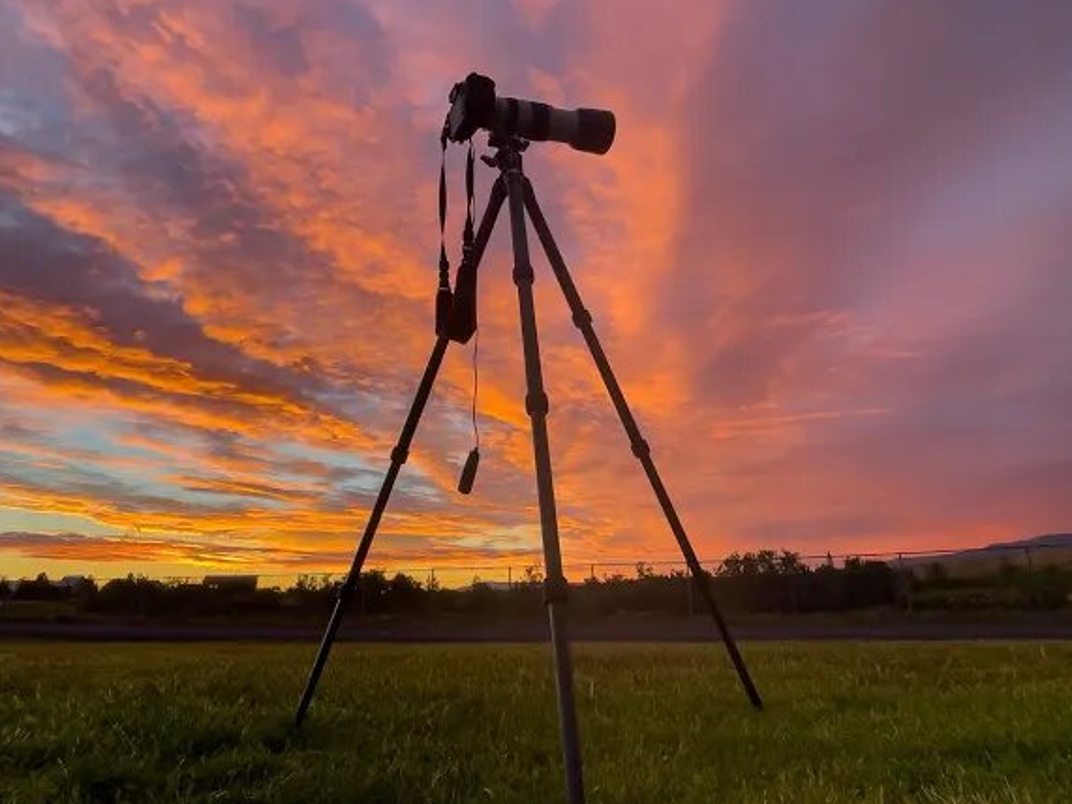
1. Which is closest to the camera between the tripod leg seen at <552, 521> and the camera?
the tripod leg
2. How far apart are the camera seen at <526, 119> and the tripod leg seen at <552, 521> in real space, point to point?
2.8 feet
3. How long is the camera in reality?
1.1 feet
